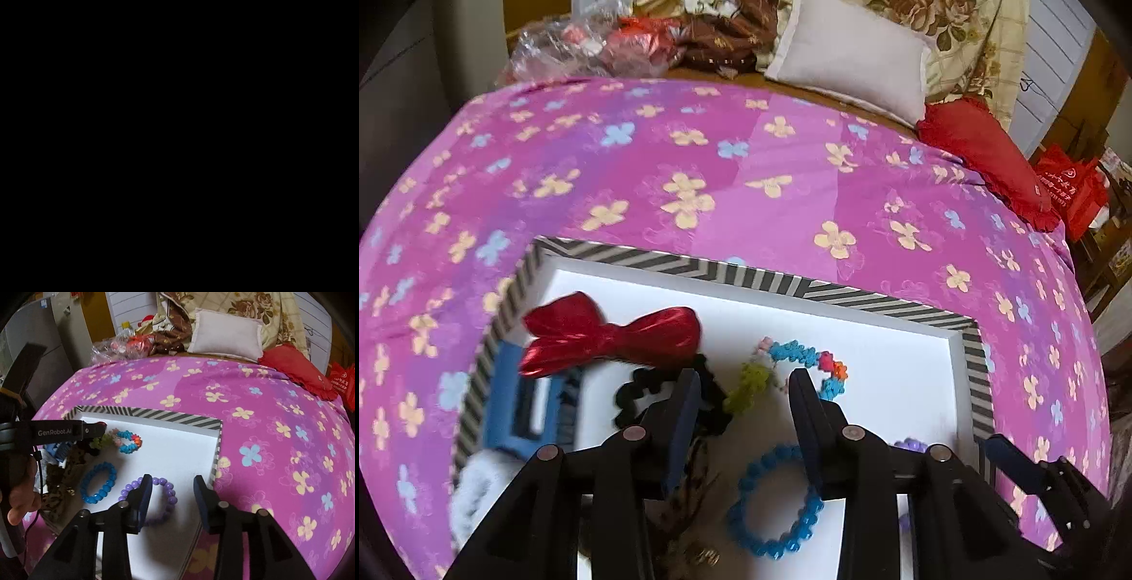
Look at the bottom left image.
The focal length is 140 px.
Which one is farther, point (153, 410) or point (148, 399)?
point (148, 399)

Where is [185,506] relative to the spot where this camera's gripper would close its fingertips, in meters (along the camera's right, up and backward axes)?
(0.016, -0.035, -0.012)

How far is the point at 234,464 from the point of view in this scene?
0.17 meters

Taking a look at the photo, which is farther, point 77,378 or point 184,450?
point 77,378

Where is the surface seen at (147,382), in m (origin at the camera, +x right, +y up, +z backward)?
(-0.066, 0.170, -0.348)

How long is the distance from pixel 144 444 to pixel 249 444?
6.37 inches

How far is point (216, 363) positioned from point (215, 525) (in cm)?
45.7

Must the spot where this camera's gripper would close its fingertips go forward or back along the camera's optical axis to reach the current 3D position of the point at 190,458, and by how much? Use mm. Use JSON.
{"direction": "forward", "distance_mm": 50}

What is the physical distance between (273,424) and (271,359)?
0.46 meters

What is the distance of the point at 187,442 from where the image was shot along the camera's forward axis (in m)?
0.20

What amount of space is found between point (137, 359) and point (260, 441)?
61.3 cm

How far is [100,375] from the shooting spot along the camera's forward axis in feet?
1.63

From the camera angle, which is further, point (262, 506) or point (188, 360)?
point (188, 360)

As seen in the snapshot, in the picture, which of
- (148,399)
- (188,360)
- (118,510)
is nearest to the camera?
(118,510)

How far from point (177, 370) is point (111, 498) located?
0.37 meters

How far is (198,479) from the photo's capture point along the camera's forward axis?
11.1 centimetres

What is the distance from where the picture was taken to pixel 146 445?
20.2 centimetres

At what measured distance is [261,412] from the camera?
0.22 meters

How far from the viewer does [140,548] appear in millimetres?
115

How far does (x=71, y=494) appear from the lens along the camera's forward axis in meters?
0.16

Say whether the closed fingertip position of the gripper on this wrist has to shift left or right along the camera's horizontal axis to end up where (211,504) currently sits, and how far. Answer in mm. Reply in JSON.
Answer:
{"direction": "right", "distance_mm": 26}

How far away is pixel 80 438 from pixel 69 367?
4.829 feet

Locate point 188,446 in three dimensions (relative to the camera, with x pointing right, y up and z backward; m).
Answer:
(0.024, -0.004, -0.192)

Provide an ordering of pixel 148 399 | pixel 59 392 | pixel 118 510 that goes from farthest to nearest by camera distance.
pixel 59 392
pixel 148 399
pixel 118 510

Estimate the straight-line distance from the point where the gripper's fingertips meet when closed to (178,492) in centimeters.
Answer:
3.3

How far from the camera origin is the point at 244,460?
167 millimetres

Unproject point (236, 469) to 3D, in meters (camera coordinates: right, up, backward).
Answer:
(0.086, -0.033, -0.162)
